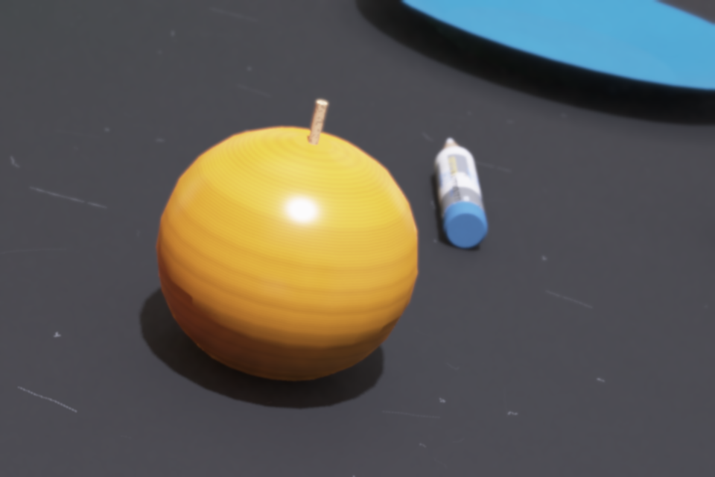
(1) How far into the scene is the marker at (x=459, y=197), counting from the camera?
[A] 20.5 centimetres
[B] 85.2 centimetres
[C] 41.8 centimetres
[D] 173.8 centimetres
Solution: C
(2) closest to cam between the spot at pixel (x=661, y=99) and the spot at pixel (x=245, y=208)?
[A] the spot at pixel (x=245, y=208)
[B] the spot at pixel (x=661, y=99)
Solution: A
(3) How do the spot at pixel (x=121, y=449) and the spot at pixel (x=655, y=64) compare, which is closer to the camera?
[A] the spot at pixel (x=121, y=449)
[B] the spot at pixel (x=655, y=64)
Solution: A
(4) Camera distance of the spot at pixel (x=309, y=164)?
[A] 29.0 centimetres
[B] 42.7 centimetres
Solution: A
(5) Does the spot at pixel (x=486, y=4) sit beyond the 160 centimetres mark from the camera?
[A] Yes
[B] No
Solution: B
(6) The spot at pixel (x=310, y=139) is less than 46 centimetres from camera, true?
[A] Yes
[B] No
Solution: A
